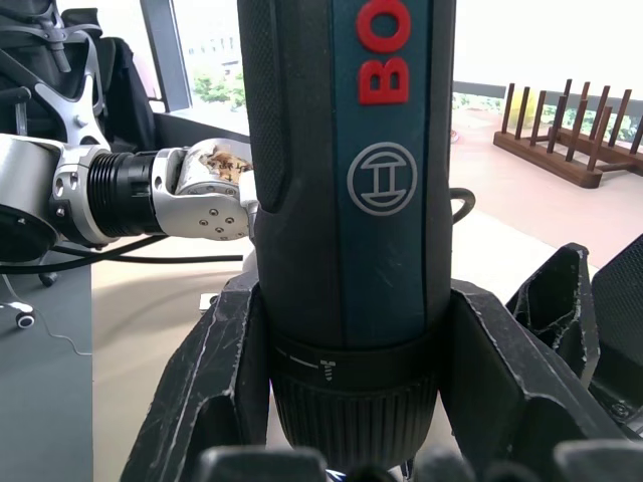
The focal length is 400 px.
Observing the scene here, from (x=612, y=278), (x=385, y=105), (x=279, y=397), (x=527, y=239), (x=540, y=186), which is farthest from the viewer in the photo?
(x=540, y=186)

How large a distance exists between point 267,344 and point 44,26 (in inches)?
62.92

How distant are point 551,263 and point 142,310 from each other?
11.08 inches

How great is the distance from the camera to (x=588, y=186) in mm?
466

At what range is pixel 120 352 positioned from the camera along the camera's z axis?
0.836 feet

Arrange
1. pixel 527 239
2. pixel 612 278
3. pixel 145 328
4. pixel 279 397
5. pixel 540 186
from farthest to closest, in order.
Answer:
pixel 540 186
pixel 527 239
pixel 145 328
pixel 612 278
pixel 279 397

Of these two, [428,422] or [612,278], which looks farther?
[612,278]

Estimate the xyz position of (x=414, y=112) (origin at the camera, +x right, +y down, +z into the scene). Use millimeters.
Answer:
(13, -19, 62)

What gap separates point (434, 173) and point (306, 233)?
2.4 cm

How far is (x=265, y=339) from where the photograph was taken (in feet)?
0.271

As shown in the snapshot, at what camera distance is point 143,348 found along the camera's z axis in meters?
0.258

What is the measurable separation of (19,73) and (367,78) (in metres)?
1.521

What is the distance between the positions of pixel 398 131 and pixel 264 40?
0.025m

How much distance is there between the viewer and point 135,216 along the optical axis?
239 mm

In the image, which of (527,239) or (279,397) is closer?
(279,397)

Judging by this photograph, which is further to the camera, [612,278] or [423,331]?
[612,278]

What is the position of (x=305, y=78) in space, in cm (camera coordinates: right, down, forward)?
(-0.4, -2.4, 5.9)

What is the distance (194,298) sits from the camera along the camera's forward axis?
0.304m

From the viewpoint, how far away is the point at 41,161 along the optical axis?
0.763 ft

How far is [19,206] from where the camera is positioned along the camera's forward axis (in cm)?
21.5

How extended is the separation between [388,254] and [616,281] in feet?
0.339

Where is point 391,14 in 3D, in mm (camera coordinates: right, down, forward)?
(9, -33, 58)

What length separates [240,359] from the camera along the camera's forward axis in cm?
6.2
